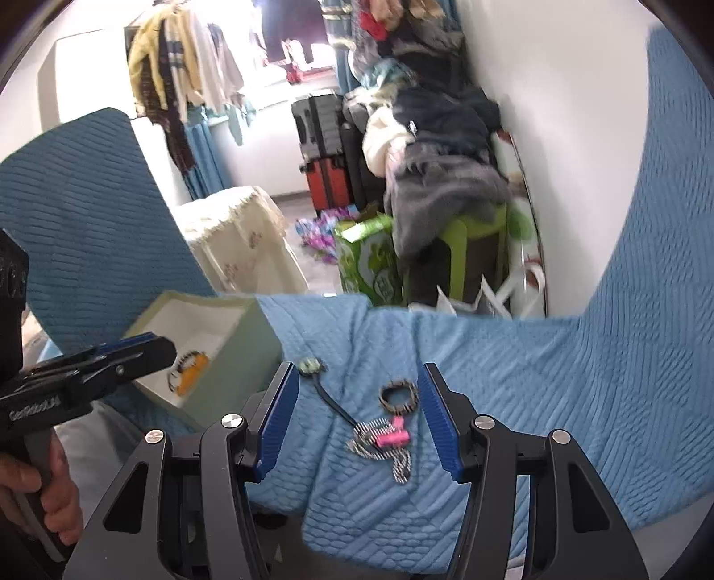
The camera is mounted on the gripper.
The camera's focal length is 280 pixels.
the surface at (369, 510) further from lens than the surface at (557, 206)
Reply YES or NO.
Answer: NO.
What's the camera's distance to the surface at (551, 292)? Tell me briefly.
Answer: About 23 inches.
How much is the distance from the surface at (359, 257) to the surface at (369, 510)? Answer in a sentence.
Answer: It's about 28 inches.
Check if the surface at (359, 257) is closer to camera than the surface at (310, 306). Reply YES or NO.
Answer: NO.
